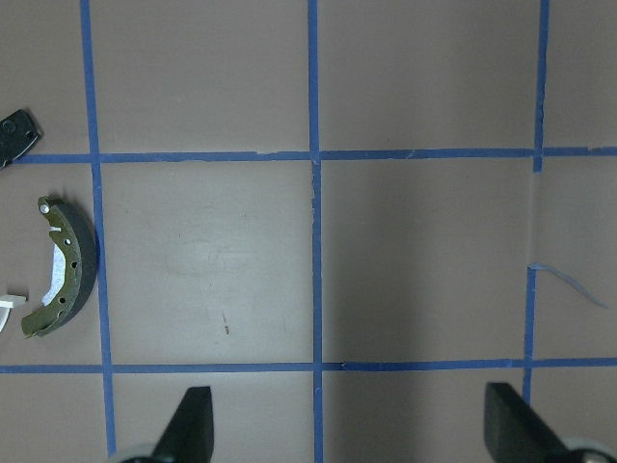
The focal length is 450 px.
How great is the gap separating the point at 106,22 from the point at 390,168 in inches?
13.37

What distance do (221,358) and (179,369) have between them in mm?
50

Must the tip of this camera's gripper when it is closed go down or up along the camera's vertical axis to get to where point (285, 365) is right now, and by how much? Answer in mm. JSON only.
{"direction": "down", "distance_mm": 97}

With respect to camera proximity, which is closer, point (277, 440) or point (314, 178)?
point (314, 178)

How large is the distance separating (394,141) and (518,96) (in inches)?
5.53

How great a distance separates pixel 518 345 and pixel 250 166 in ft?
1.204

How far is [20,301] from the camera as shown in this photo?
49.5 centimetres

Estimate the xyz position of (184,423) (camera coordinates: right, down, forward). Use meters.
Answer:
(-0.035, 0.052, 0.121)

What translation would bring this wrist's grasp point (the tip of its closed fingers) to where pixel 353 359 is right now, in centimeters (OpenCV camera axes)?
(3.5, 9.0, 35.3)

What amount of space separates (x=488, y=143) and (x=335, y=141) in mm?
167

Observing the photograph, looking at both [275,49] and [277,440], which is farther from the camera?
[277,440]

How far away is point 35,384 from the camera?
0.516m

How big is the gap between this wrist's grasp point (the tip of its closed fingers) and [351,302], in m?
0.348

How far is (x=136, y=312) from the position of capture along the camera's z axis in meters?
0.507

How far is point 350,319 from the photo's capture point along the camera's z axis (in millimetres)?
509

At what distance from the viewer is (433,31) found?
472mm

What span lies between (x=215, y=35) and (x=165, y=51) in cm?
5.6

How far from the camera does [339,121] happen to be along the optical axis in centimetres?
48.3

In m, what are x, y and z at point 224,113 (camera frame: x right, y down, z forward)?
(-0.096, -0.127, 0.481)

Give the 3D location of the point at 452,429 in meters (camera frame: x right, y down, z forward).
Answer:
(0.165, 0.234, 0.524)

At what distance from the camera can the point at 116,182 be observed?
48.9cm

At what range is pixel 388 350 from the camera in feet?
1.683

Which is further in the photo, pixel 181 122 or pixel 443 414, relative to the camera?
pixel 443 414

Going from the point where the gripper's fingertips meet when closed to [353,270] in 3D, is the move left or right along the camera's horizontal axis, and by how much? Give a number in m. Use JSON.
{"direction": "right", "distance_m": 0.034}

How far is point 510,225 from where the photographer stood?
49.7 centimetres
